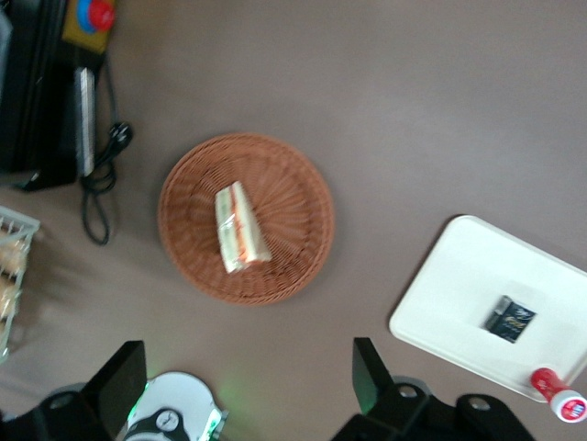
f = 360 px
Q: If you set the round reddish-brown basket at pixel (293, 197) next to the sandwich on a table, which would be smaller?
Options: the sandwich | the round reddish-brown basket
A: the sandwich
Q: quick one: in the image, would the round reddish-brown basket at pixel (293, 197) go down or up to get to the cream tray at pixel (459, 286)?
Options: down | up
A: down
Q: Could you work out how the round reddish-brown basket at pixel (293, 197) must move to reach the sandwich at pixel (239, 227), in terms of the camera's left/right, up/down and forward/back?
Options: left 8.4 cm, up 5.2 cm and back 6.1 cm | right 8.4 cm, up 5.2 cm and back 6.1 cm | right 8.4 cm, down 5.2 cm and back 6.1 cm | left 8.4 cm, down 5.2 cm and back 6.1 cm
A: left 8.4 cm, down 5.2 cm and back 6.1 cm
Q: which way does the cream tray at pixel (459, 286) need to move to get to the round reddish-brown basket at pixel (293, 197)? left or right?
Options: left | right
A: left
